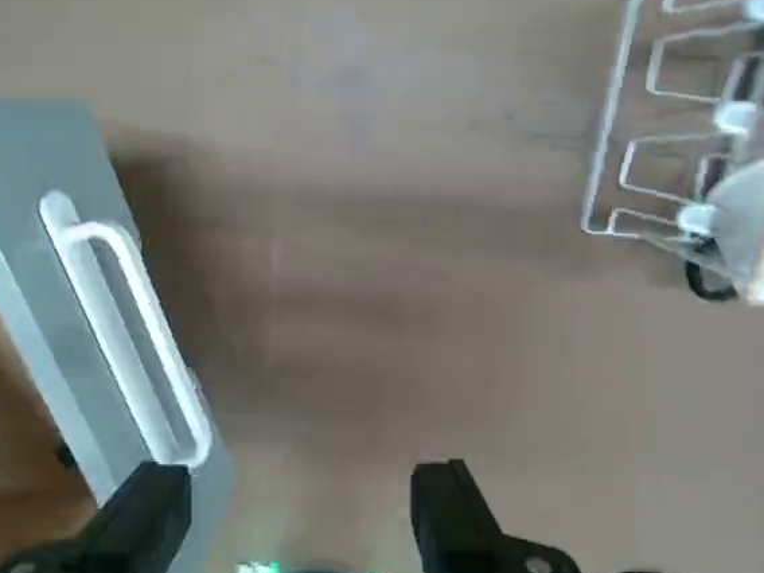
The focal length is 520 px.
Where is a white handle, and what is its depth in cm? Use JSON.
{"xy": [71, 234], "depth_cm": 28.4}
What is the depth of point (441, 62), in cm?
48.6
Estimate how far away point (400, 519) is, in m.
0.680
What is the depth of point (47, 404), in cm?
27.0
